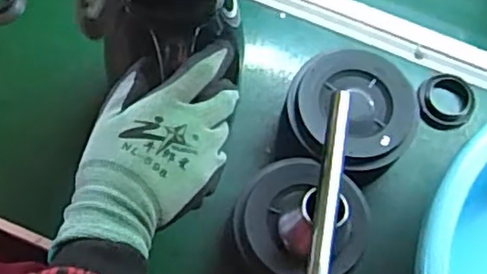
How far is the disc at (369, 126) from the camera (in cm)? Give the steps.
Opposite edges: (287, 90), (415, 132)
Real size ≈ 13.3 cm
Size in pixels = √((415 - 287)² + (132 - 90)²) = 135 px
Focal length ≈ 630 px
Depth = focal length × real size / size in pixels = 630 × 13.3 / 135 = 62.1 cm
